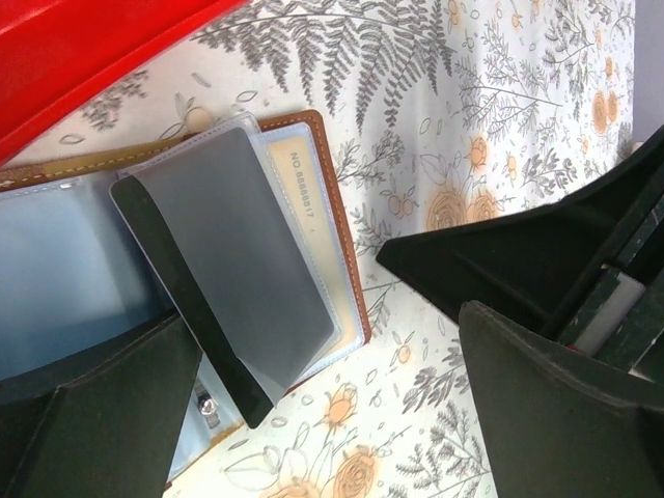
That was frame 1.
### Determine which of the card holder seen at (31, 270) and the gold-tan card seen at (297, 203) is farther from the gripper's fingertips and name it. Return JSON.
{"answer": "card holder"}

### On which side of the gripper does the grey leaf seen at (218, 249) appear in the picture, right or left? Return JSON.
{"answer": "left"}

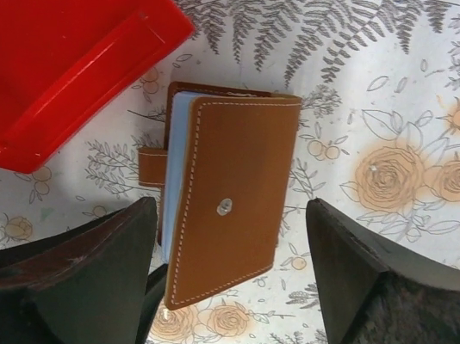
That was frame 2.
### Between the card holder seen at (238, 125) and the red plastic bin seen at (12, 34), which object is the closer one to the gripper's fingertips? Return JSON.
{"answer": "card holder"}

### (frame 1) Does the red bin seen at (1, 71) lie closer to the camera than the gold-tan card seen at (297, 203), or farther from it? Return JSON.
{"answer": "closer"}

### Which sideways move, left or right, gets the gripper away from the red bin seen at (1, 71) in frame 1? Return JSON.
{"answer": "right"}

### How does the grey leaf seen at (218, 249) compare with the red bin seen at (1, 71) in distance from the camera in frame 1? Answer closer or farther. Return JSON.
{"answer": "farther"}

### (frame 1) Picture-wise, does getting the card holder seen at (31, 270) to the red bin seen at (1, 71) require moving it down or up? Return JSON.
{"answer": "up"}

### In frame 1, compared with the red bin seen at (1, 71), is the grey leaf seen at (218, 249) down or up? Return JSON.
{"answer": "down"}

